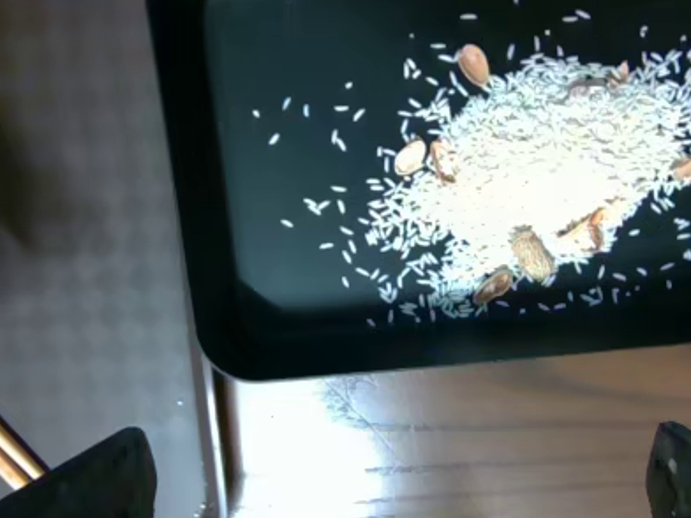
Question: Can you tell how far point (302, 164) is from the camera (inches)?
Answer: ~10.8 inches.

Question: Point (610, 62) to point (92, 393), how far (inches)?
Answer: ~11.8 inches.

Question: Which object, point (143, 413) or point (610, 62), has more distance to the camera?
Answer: Point (143, 413).

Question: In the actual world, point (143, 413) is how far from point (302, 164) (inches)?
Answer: ~6.0 inches.

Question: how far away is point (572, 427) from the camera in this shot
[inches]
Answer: ~11.3 inches.

